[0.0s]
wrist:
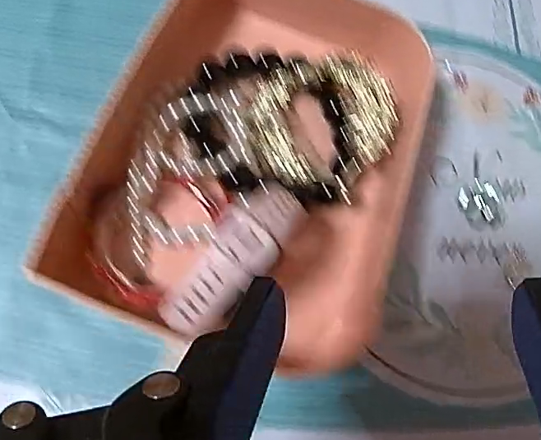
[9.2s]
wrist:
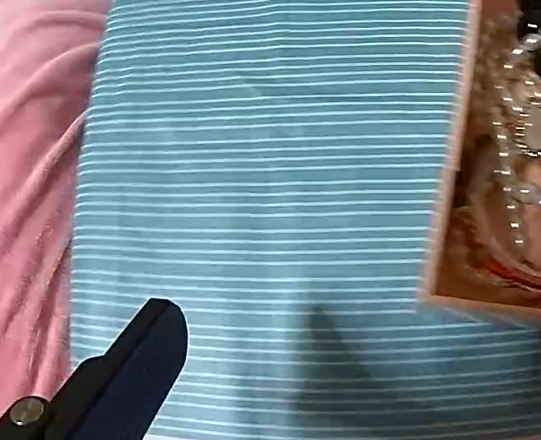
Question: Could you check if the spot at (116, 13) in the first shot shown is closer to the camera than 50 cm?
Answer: Yep.

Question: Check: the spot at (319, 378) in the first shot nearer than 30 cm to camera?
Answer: Yep.

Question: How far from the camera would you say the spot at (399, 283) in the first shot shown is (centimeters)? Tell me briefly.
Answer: Estimated at 24.0 cm.

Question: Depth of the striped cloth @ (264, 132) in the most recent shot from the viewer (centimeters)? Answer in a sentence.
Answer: It's roughly 18.6 cm from the lens.

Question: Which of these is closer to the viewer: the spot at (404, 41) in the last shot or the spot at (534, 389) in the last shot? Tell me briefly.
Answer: The spot at (534, 389) in the last shot.

